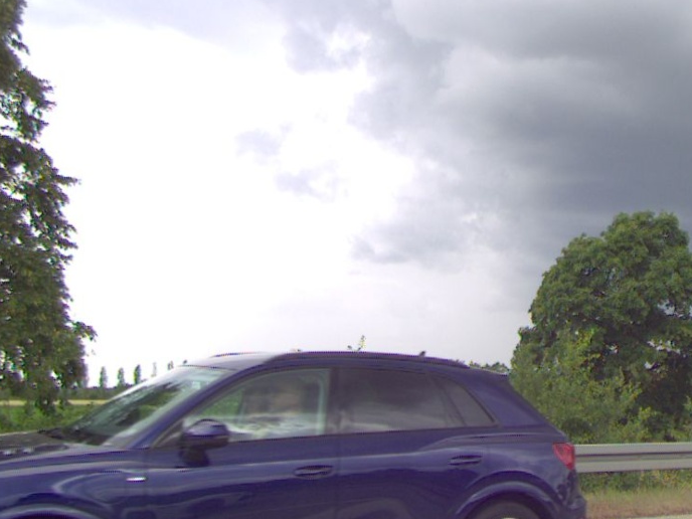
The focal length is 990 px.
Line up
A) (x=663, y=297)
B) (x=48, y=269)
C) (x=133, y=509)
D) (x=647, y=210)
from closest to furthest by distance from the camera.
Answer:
(x=133, y=509)
(x=48, y=269)
(x=663, y=297)
(x=647, y=210)

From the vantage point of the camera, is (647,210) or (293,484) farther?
(647,210)

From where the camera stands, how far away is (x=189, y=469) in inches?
202

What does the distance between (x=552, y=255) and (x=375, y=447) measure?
36895mm

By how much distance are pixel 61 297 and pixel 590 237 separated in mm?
27982

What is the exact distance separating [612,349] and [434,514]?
35.1 meters

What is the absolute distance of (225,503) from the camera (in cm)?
536

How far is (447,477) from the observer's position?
18.9 feet

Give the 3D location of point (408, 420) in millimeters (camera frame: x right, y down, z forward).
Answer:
(397, 964, 6083)

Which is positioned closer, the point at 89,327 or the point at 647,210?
the point at 89,327

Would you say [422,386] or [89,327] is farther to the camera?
[89,327]

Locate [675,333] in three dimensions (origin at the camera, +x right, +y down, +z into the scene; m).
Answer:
(14.91, 3.15, 43.34)

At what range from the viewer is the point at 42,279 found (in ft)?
43.9

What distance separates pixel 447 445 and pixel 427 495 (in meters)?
0.31

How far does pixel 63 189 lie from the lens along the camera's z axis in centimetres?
1520

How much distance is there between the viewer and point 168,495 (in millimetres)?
5033

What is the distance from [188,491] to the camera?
16.7ft

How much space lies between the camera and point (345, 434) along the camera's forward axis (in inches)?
215

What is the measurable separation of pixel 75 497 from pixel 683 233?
4046 centimetres

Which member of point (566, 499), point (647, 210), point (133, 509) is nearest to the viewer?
point (133, 509)

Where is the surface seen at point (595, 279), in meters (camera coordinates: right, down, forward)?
(10.19, 0.76, 39.46)

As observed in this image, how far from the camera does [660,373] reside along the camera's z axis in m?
41.1

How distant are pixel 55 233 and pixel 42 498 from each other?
34.7ft
